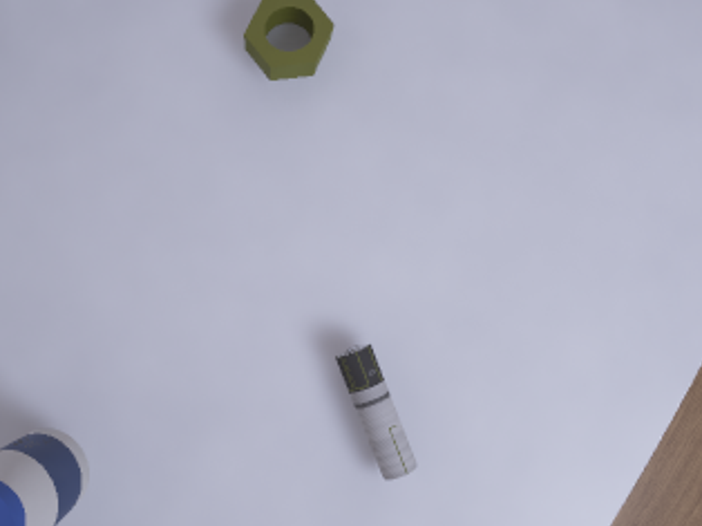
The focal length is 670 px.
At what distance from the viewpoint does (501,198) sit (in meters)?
0.344

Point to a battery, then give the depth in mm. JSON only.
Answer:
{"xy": [376, 412], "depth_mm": 310}

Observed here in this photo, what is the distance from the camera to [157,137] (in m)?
0.325

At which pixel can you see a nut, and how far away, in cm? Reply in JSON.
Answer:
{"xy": [285, 14], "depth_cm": 32.5}

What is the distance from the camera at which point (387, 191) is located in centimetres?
33.7

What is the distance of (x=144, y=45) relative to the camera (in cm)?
32.7

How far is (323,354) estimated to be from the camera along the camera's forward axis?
1.075 feet

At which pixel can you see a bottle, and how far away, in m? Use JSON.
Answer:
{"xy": [19, 495], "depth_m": 0.232}

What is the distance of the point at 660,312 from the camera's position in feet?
1.153

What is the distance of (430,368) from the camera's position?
13.13 inches

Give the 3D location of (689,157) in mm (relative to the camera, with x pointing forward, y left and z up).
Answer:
(361, -199, 67)

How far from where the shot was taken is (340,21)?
0.340 m

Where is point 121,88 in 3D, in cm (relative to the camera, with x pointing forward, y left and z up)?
(32.5, 11.8, 9.0)
